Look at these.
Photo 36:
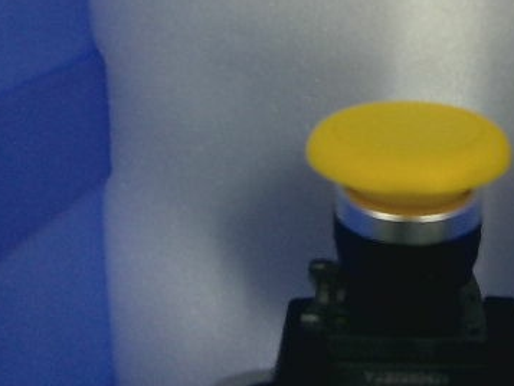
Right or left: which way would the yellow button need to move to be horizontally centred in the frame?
Left.

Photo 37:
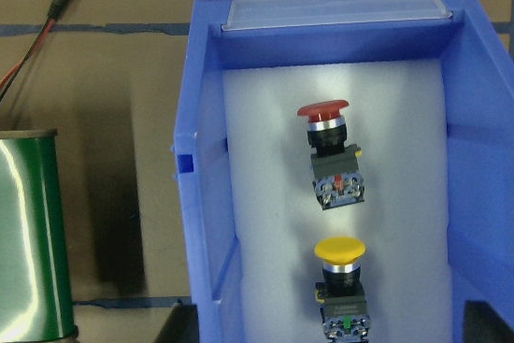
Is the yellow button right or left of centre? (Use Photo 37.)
Right.

